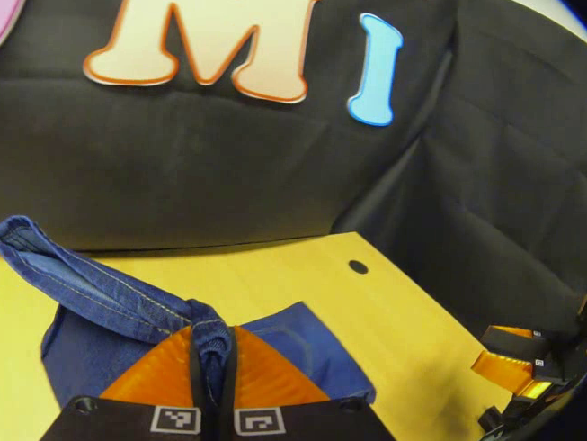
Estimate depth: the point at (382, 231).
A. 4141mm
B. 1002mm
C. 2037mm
B. 1002mm
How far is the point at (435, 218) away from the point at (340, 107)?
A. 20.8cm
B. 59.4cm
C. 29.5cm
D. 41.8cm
B. 59.4cm
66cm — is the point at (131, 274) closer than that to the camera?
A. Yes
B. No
A. Yes
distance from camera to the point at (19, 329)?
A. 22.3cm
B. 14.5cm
A. 22.3cm
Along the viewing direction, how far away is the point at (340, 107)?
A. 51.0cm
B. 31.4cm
A. 51.0cm
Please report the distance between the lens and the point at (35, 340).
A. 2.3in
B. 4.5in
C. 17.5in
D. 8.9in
D. 8.9in
